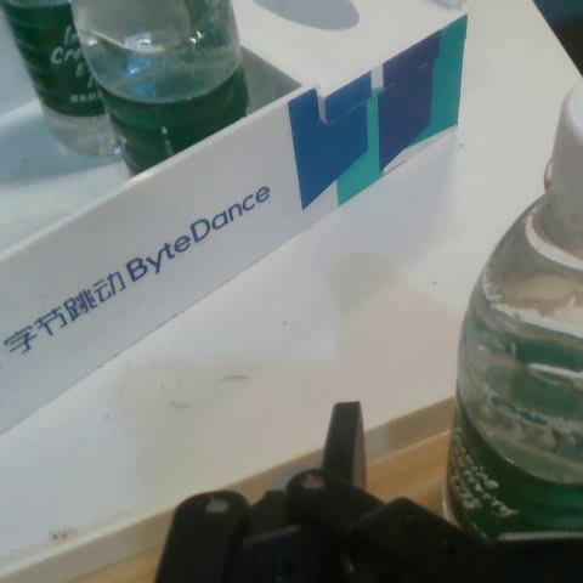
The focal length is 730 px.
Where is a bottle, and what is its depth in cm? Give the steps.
Pixel: (163, 57)
Opposite edges: (99, 88), (239, 47)
Apparent span = sqrt((239 - 99)^2 + (88 - 47)^2) = 146 px
Actual span ≈ 5.7 cm
Distance = focal length * actual span / apparent span = 730 * 5.7 / 146 = 28.5 cm
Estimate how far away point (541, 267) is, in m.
0.154
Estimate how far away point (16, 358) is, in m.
0.283
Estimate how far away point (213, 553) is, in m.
0.107
